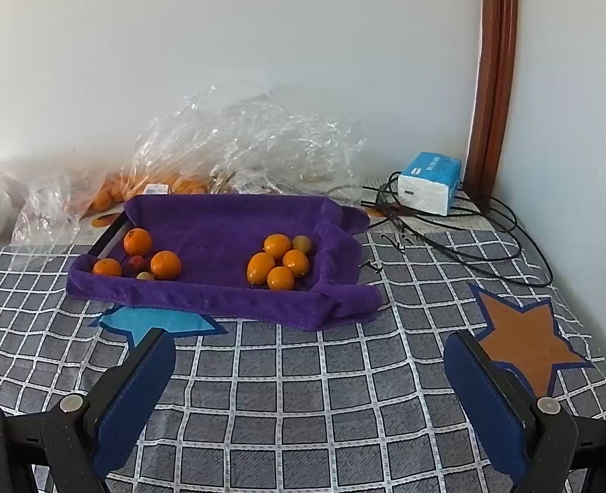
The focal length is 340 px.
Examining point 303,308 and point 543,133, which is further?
point 543,133

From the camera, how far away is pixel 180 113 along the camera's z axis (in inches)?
19.97

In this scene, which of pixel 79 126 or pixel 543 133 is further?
pixel 79 126

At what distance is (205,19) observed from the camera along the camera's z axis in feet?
1.61

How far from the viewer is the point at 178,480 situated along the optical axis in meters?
0.22

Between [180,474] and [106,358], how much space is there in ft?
0.52

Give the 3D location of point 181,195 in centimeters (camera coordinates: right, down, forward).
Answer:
(-19.5, -8.1, 52.2)

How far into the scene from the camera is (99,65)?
516 millimetres

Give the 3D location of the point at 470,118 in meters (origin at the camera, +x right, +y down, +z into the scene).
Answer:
(0.347, -0.265, 0.612)

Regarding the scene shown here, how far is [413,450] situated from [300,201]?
372 millimetres

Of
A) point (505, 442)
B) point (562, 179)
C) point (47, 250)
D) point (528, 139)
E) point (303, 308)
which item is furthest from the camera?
point (528, 139)

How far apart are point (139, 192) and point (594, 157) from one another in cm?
74.8

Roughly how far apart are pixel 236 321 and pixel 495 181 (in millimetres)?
587

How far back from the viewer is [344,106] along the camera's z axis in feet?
1.96

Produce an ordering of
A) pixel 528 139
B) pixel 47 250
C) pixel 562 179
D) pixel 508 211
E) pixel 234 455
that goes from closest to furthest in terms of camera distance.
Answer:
pixel 234 455 < pixel 562 179 < pixel 47 250 < pixel 528 139 < pixel 508 211

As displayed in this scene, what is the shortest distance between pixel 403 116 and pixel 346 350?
1.578 ft

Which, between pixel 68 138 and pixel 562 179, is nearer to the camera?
pixel 562 179

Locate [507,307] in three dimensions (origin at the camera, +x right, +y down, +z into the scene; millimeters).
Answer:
(247, 75, 356)

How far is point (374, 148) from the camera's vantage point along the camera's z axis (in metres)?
0.65

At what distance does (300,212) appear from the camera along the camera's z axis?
510mm

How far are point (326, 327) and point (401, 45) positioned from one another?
51.4 cm

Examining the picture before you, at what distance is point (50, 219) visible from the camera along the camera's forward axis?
0.48 m

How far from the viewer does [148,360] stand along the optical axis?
8.6 cm
